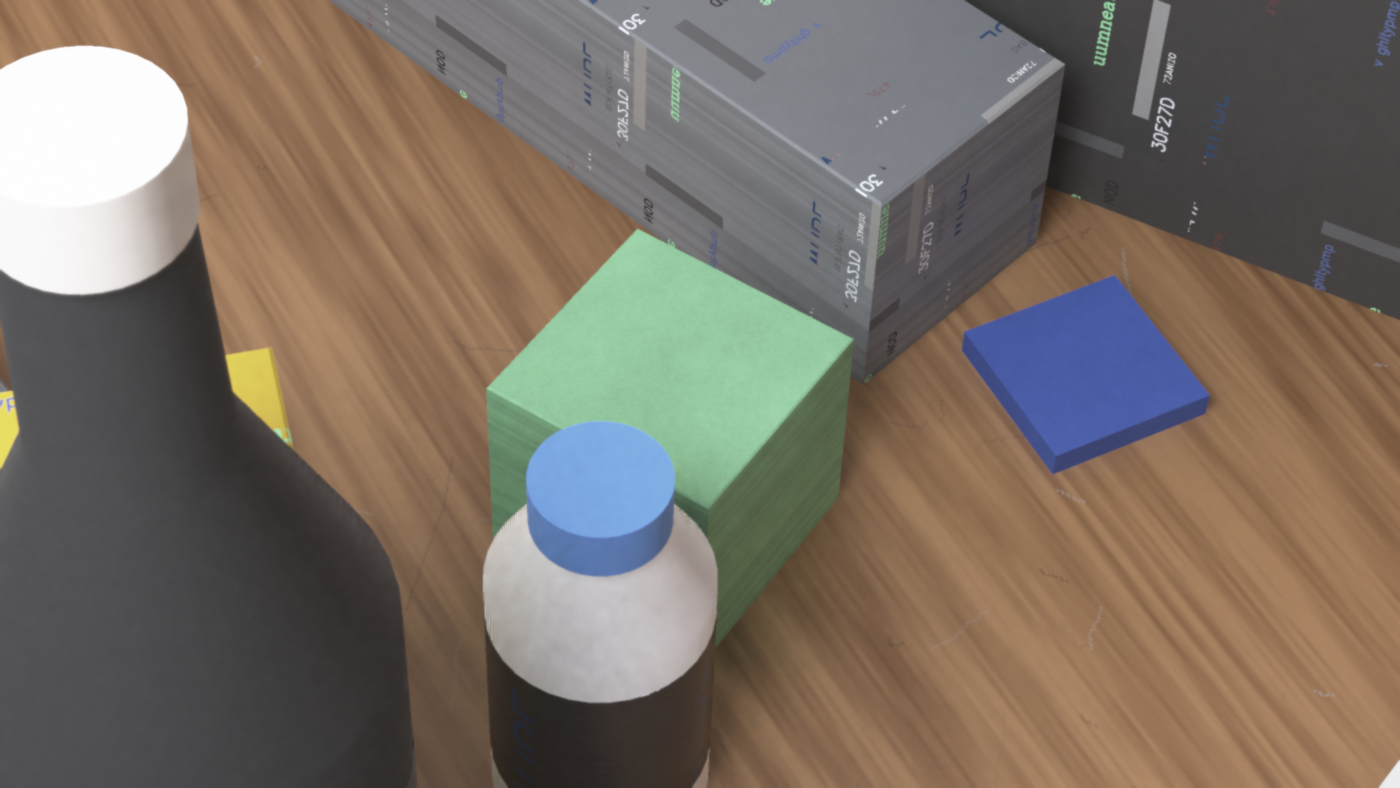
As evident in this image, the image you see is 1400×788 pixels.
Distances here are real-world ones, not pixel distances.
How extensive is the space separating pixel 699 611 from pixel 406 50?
0.267 metres

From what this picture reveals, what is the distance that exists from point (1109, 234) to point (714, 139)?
119mm

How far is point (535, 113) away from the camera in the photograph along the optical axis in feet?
2.660

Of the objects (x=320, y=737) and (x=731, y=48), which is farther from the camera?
(x=731, y=48)

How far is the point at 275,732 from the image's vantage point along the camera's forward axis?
1.530ft

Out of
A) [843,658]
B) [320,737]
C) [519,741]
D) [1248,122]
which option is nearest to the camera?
[320,737]

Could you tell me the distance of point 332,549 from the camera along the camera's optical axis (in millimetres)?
474

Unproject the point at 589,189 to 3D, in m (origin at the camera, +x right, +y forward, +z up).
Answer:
(-0.030, 0.813, 0.055)

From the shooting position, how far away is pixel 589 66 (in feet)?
2.552

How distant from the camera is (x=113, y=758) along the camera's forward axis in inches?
18.13

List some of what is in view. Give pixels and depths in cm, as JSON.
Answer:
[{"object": "block", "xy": [696, 394], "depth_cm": 68.9}]

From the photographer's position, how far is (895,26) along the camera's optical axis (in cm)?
76.0

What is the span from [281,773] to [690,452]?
0.730ft

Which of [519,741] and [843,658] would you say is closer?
[519,741]

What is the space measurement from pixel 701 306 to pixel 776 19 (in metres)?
0.093

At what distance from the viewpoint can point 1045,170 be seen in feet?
2.564

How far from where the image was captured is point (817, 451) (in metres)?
0.716

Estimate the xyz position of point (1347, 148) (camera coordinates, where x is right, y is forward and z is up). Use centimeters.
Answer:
(16.2, 75.7, 6.1)
